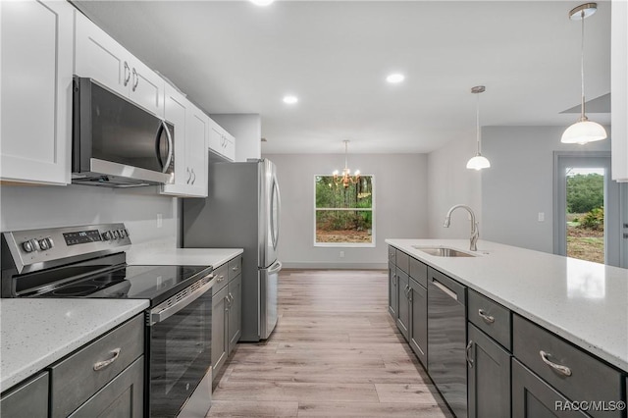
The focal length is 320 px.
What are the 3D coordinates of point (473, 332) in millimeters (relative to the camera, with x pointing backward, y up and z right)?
(-1611, -615, 796)

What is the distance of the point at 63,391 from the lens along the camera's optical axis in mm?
877

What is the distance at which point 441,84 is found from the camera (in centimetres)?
305

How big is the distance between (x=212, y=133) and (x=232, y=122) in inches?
37.8

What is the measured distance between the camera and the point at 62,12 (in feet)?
4.28

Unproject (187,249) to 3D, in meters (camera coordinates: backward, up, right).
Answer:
(-2.93, -0.37, -1.15)

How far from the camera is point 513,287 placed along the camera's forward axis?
1.47m

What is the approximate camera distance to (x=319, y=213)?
22.7 ft

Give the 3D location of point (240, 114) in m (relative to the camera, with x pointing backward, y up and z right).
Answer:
(-3.96, 1.16, -0.90)

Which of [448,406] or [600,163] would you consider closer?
[448,406]

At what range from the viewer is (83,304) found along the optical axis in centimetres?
123

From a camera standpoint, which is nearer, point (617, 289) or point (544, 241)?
point (617, 289)

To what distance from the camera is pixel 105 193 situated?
2.04m

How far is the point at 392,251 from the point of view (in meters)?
3.56

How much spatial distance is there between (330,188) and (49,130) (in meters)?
5.88

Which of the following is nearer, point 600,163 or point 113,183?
point 113,183

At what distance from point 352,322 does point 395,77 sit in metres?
2.58

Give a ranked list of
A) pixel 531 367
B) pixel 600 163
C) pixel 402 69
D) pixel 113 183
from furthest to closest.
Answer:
1. pixel 600 163
2. pixel 402 69
3. pixel 113 183
4. pixel 531 367

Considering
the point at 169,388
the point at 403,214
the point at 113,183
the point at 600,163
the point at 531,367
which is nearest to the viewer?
the point at 531,367

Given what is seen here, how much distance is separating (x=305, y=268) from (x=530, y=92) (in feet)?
16.0

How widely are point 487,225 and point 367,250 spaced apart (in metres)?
2.71

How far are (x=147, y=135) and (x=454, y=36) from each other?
2.07m

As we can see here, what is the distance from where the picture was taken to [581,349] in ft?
3.10
